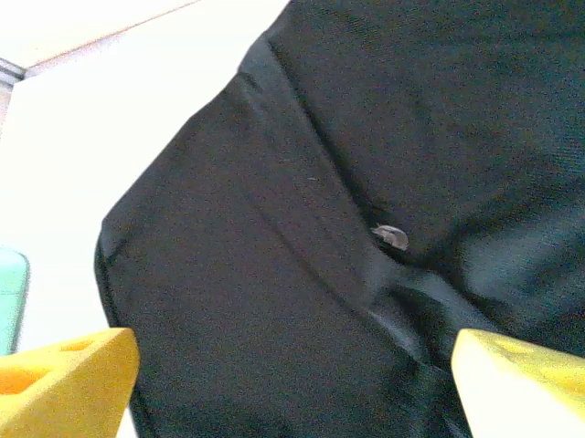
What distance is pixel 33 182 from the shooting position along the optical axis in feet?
1.60

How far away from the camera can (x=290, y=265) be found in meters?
0.22

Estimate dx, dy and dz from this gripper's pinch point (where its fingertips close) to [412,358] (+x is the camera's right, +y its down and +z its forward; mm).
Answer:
(58, 35, 80)

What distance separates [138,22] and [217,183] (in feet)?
1.01

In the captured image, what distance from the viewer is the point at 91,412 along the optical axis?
0.07 m

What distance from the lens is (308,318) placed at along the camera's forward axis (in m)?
0.21

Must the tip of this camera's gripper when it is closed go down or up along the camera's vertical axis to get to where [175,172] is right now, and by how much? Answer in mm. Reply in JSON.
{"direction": "up", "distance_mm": 69}

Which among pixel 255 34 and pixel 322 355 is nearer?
pixel 322 355

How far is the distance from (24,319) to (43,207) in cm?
14.1

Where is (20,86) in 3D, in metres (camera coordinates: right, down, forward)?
(-0.432, -0.211, 0.569)

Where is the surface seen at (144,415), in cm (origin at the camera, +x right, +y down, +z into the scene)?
(-9.9, 13.5, 24.2)

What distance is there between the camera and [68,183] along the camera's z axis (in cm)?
44.0

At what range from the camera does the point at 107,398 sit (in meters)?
0.08

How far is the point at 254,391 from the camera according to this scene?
21.8cm

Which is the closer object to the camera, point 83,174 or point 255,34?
point 255,34

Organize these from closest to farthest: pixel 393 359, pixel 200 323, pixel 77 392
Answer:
pixel 77 392 → pixel 393 359 → pixel 200 323

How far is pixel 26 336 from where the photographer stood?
426 millimetres

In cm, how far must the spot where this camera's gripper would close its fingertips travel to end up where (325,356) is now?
11.2

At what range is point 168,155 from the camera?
283 mm

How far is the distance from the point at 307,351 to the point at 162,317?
0.12 m

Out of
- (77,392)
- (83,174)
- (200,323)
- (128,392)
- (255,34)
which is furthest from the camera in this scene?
(83,174)

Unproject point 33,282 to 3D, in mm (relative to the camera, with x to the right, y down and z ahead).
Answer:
(-319, 81, 441)

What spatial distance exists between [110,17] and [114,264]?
1.106 feet

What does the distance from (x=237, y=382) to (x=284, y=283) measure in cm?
7.1

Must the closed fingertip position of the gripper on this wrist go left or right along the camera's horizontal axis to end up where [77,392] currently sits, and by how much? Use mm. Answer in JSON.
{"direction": "left", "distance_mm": 44}

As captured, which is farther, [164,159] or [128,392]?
[164,159]

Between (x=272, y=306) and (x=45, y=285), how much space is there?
349 mm
